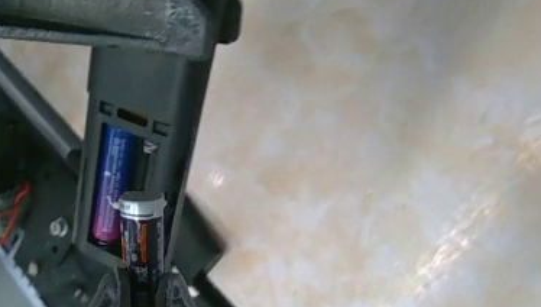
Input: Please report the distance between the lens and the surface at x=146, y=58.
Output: Estimated at 18.2 centimeters.
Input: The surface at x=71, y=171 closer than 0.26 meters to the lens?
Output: No
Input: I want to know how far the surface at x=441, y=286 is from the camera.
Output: 33.3 centimeters or so.
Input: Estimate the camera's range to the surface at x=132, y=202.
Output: About 13.3 centimeters from the camera.
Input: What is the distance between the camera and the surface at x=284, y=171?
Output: Somewhere near 37.5 centimeters.
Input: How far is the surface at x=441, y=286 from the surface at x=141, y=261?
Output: That's roughly 23.4 centimeters.
